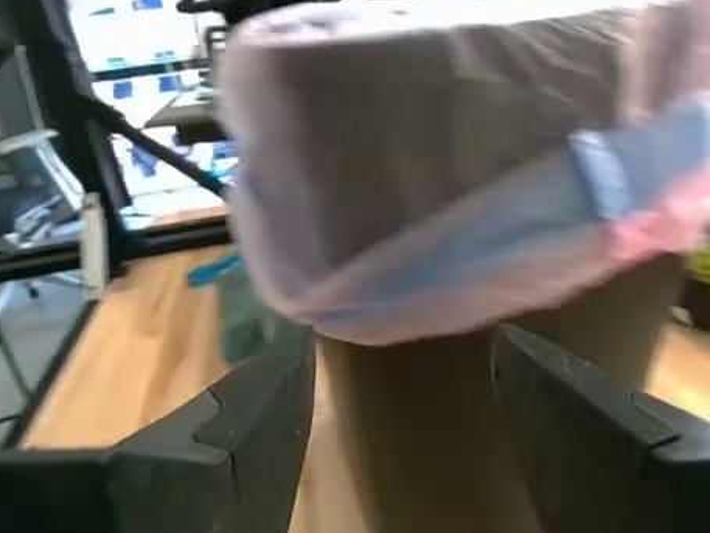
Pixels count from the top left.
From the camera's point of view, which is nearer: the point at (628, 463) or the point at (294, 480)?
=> The point at (628, 463).
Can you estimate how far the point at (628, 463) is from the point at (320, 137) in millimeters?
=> About 105 mm.
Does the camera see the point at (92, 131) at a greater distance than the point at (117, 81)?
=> No.
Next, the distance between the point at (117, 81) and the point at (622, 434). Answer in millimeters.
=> About 3300 mm.
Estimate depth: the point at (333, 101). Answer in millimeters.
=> About 132 mm.
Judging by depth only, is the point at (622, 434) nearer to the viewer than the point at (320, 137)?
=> Yes.
